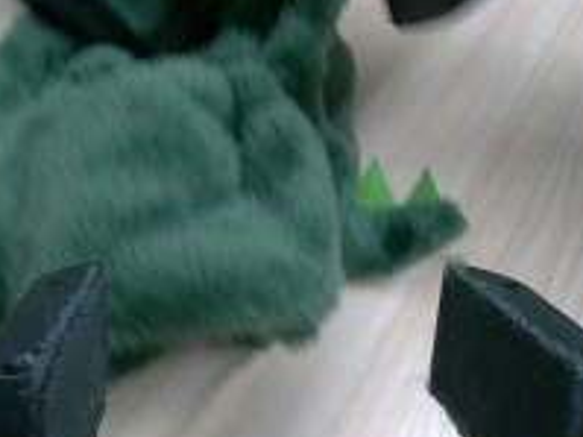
Point x=581, y=230 lies at roughly twenty-five centimetres from the camera.
Subtracting the depth of point x=522, y=373 from that of point x=338, y=142 gives eleven centimetres.
The toy at x=180, y=197 is at a depth of thirteen centimetres.
